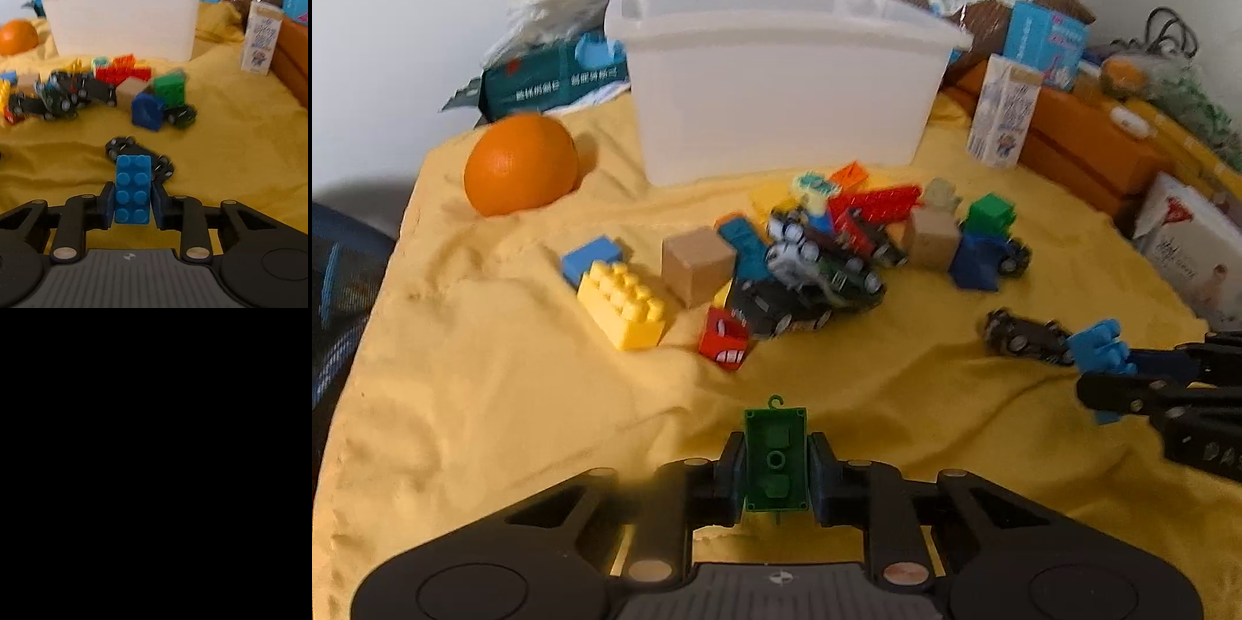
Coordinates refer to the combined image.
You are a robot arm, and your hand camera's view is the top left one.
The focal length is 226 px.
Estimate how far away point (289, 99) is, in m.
0.26
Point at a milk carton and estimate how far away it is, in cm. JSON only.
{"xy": [261, 37], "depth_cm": 29.6}
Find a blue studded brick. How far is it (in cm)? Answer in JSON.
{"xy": [133, 188], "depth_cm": 12.7}
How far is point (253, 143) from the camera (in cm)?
21.7
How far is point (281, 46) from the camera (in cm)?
31.8
